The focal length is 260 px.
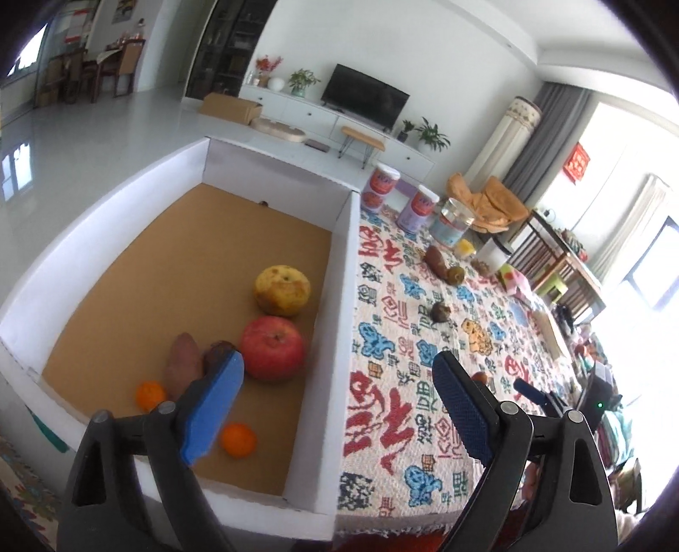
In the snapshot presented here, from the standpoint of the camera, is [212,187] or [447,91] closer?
[212,187]

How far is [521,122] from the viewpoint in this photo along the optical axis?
194.8 cm

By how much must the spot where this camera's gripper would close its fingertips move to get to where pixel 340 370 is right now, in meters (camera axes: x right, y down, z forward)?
(0.004, 0.037, 0.071)

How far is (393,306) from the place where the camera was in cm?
44.2

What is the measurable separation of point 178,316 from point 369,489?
0.959 ft

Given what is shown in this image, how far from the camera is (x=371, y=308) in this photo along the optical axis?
41.4cm

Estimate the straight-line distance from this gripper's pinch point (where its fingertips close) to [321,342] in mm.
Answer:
145

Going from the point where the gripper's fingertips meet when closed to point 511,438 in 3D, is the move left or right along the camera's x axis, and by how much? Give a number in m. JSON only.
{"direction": "right", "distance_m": 0.050}

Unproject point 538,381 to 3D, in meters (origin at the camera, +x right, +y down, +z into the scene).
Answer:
(0.511, 0.252, 0.478)

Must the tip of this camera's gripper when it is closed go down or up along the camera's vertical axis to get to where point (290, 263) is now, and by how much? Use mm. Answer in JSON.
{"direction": "up", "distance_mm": 61}

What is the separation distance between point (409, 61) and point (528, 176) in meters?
1.808

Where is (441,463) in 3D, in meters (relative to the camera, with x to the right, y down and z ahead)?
(0.141, 0.243, 0.265)

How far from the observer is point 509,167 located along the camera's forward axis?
91.59 inches

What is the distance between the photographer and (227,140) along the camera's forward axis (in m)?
0.406

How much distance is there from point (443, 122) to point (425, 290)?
288.7 centimetres

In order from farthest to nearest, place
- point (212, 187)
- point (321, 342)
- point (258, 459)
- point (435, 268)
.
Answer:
point (435, 268) → point (212, 187) → point (321, 342) → point (258, 459)

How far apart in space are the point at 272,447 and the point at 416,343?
27.7 cm

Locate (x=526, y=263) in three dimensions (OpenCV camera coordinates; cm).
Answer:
(184.9, -16.7, 205.7)

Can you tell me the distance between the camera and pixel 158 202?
327mm

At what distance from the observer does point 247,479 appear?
182 millimetres

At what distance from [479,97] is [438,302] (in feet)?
10.295

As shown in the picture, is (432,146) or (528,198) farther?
(432,146)

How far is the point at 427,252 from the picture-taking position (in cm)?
59.5

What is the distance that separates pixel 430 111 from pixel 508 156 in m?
1.037

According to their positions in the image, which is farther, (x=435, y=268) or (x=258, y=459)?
(x=435, y=268)

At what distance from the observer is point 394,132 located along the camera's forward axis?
103.20 inches

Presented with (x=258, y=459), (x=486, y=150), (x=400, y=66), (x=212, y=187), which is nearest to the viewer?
(x=258, y=459)
